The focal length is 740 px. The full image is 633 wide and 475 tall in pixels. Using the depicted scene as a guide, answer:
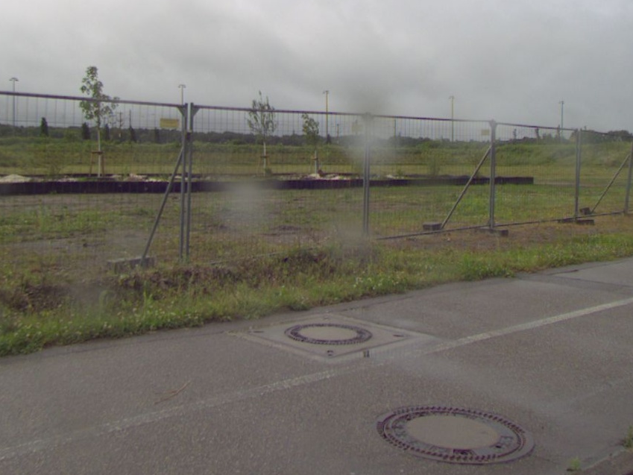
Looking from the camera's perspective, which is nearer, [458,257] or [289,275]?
[289,275]

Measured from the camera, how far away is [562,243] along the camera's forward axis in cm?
1170

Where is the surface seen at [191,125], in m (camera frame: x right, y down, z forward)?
(-1.42, -1.22, 8.25)

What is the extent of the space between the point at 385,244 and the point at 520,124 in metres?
5.16

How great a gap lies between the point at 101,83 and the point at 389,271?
30736mm

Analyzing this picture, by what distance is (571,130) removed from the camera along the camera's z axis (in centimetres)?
1573

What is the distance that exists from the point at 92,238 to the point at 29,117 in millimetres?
5914

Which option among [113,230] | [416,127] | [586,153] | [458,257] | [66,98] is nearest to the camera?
[66,98]

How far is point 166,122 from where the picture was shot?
26.6 feet

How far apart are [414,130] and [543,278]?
3.83 m

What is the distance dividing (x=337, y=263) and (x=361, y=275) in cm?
41

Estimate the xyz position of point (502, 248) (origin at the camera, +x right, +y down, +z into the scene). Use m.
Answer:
(2.72, 0.14, 11.17)

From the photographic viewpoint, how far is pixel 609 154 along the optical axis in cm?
1748

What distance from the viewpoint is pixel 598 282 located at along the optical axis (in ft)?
27.8

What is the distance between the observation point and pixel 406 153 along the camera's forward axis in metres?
11.7

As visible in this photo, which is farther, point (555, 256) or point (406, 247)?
point (406, 247)

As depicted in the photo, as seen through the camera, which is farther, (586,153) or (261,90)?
(261,90)

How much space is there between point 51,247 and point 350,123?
4.94 meters

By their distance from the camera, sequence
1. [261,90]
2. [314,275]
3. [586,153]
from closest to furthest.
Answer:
[314,275], [586,153], [261,90]

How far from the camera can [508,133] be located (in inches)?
542

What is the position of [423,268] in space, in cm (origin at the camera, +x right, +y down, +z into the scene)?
(121, 33, 865)

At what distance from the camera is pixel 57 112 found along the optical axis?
7.17 meters

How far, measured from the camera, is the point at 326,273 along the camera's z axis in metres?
8.04
